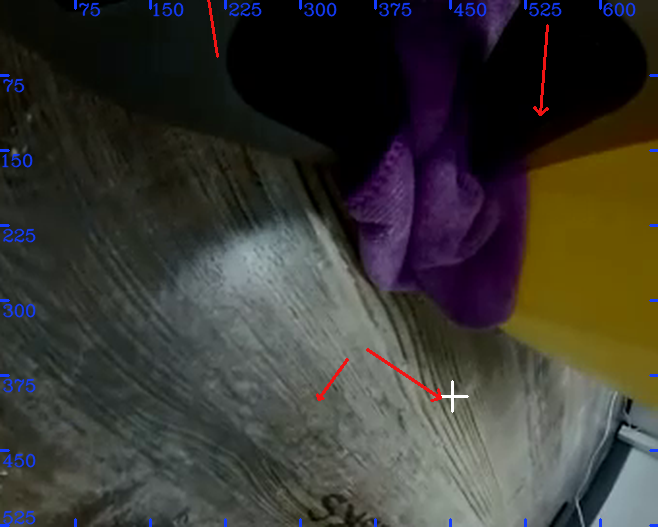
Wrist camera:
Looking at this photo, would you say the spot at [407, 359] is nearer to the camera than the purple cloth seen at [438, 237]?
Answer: No.
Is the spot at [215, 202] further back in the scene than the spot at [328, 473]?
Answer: No.
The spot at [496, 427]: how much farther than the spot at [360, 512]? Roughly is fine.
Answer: 2 inches.
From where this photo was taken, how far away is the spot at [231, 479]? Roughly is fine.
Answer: 4 inches.
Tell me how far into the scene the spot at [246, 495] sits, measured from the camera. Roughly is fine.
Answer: 4 inches.
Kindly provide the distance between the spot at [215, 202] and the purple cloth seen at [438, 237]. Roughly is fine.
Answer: 3 inches.
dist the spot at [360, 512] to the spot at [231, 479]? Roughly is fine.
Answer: 3 inches.
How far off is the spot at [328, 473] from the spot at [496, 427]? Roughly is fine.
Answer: 6 inches.
